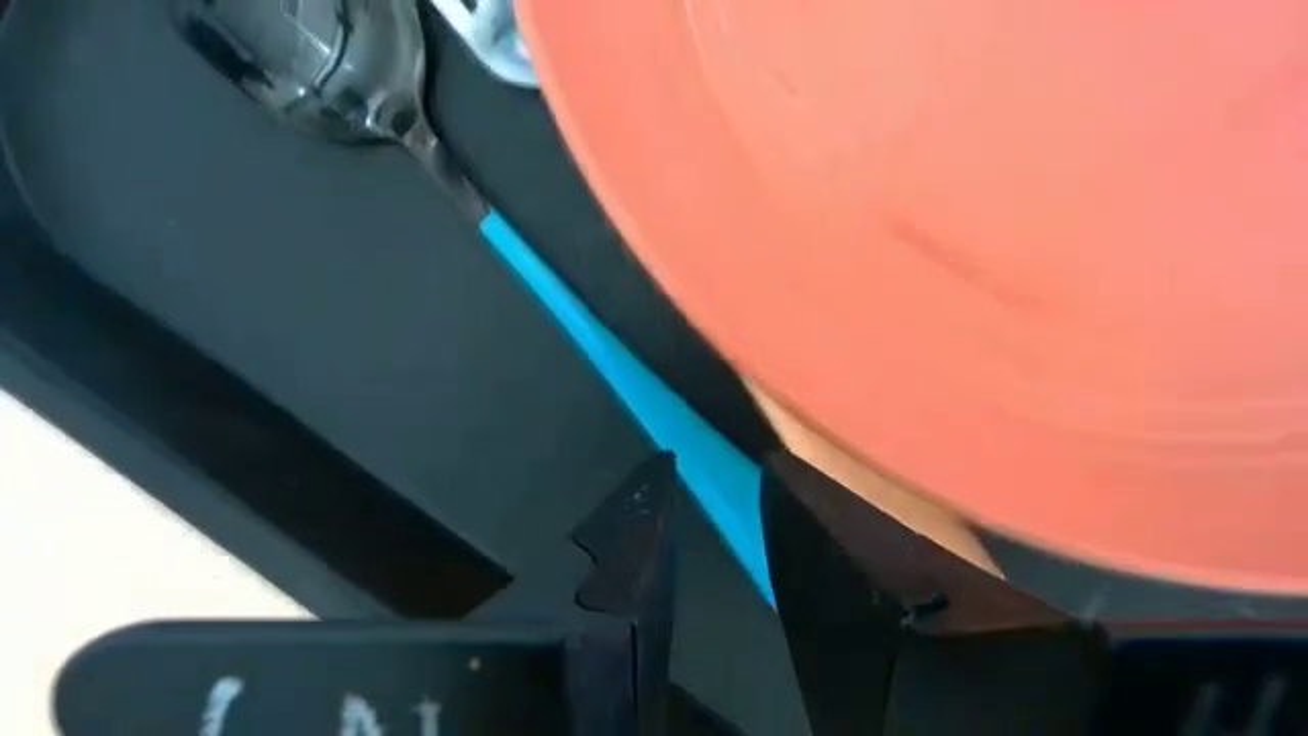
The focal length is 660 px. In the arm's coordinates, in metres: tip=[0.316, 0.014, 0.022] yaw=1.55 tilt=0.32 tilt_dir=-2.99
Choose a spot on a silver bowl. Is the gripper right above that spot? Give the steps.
Silver bowl: pixel (305, 72)
Going straight down, the gripper lands at: (717, 464)
Gap right in the picture ≈ -0.086 m
Gap up in the picture ≈ 0.080 m
Picture right, in the arm's axes = (cos(yaw), sin(yaw)) = (cos(1.55), sin(1.55)) = (0.021, 1.000)
Picture up, in the arm's axes = (-sin(yaw), cos(yaw)) = (-1.000, 0.021)
Move = gap right * picture right + gap up * picture up = -0.086 * (0.021, 1.000) + 0.080 * (-1.000, 0.021) = (-0.082, -0.084) m
Goal = tip + move = (0.316, 0.014) + (-0.082, -0.084) = (0.234, -0.070) m
Distance to move = sqrt((-0.082)^2 + (-0.084)^2) = 0.117 m
Lined up (within 0.02 m)? 0.117 >= 0.02, so no
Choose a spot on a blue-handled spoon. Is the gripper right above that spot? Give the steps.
Blue-handled spoon: pixel (583, 338)
Going straight down, the gripper lands at: (717, 464)
Gap right in the picture ≈ -0.028 m
Gap up in the picture ≈ 0.025 m
Picture right, in the arm's axes = (cos(yaw), sin(yaw)) = (cos(1.55), sin(1.55)) = (0.021, 1.000)
Picture up, in the arm's axes = (-sin(yaw), cos(yaw)) = (-1.000, 0.021)
Move = gap right * picture right + gap up * picture up = -0.028 * (0.021, 1.000) + 0.025 * (-1.000, 0.021) = (-0.026, -0.027) m
Goal = tip + move = (0.316, 0.014) + (-0.026, -0.027) = (0.290, -0.013) m
Distance to move = sqrt((-0.026)^2 + (-0.027)^2) = 0.037 m
Lined up (within 0.02 m)? 0.037 >= 0.02, so no
